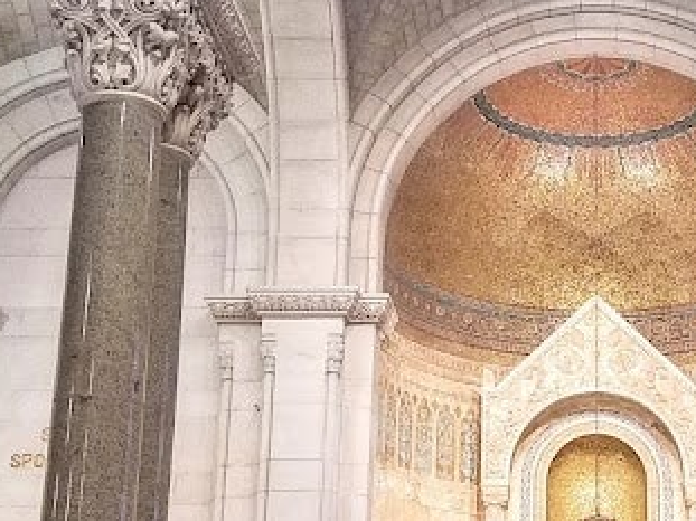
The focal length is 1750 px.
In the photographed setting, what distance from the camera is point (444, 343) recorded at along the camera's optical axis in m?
18.3

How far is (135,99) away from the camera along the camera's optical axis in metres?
9.28

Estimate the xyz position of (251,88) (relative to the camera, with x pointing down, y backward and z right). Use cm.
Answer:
(-143, -1486, -78)

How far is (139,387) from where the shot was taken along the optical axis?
8.84m

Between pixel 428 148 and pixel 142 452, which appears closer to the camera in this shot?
pixel 142 452

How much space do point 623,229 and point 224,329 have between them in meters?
5.52

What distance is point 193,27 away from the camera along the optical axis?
9457 millimetres

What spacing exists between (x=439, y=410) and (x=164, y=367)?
913 cm

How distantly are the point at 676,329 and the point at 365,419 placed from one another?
500 cm

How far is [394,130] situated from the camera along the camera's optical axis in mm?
15868

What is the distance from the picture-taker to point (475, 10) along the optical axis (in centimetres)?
1602

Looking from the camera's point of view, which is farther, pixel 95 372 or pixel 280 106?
pixel 280 106

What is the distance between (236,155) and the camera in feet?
53.2

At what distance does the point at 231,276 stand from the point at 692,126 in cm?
573

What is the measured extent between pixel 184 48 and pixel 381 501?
26.3 ft

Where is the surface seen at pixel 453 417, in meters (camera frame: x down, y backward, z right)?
(1.62, -18.09, 1.09)

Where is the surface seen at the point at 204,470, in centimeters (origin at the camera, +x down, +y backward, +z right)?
(181, -1536, -121)

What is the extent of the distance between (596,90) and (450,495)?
188 inches

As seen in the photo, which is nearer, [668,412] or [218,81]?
[218,81]

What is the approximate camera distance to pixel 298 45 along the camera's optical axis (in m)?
15.6

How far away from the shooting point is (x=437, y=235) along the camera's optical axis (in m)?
18.6
